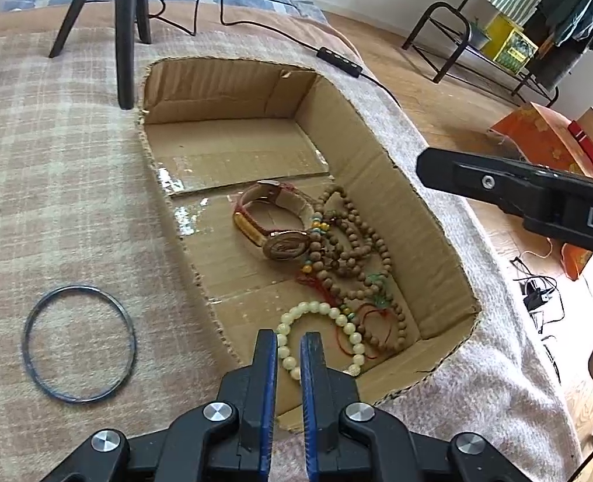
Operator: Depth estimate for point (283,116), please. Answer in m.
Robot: The camera is 0.341 m from point (283,116).
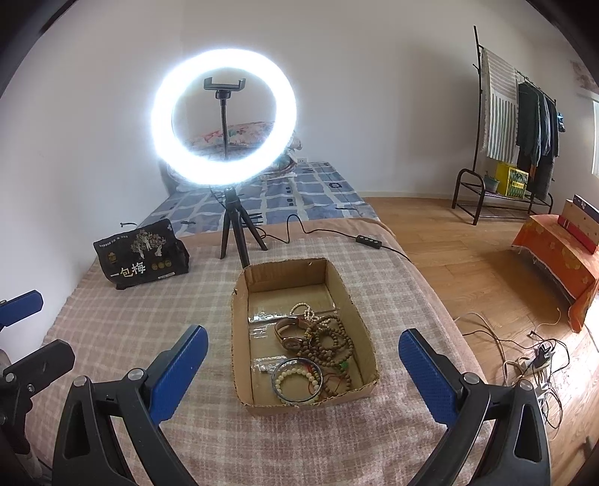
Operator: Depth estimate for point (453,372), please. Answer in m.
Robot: The camera is 0.061 m from point (453,372).
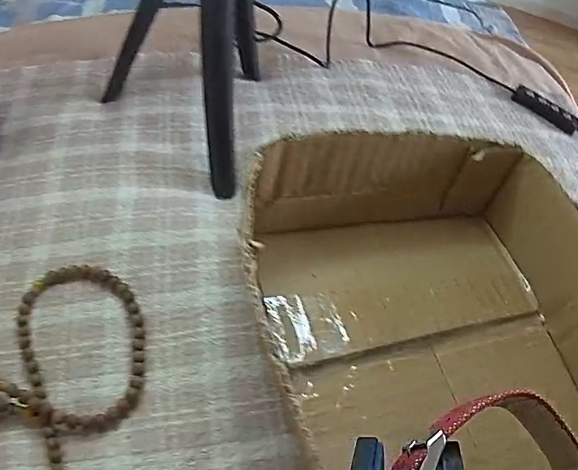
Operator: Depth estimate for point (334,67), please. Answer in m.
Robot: The camera is 0.414 m from point (334,67).
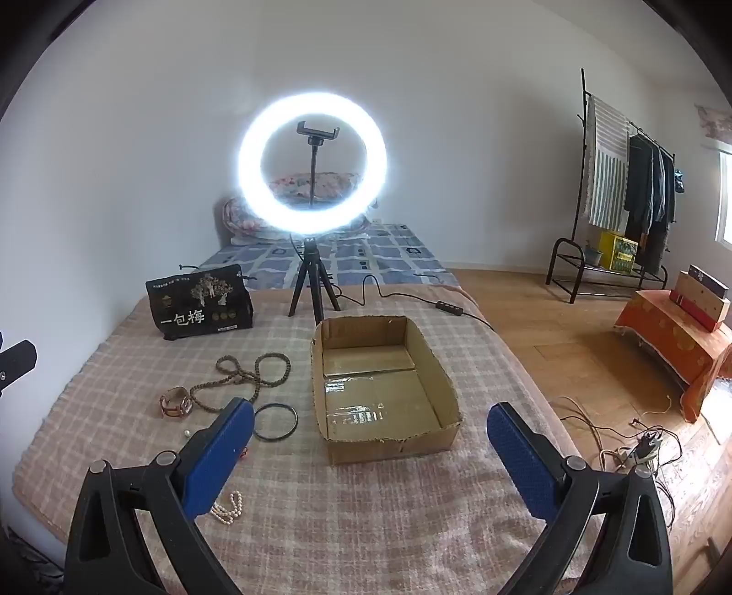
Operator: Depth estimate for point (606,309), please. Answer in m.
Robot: The camera is 1.481 m from point (606,309).
